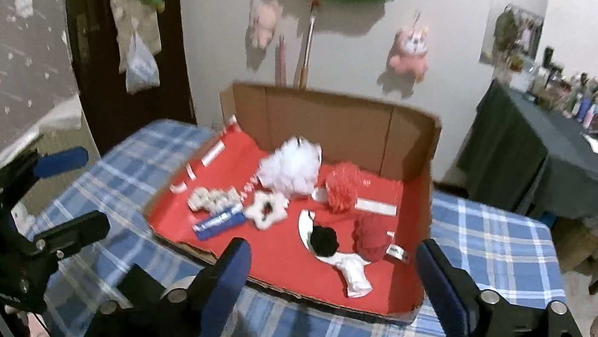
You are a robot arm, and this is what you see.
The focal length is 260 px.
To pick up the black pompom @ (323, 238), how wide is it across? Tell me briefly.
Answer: Just about 3.5 cm.
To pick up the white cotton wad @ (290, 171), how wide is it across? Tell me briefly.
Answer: Just about 8.2 cm.
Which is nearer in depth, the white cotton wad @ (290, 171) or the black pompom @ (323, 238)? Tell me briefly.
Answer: The black pompom, I think.
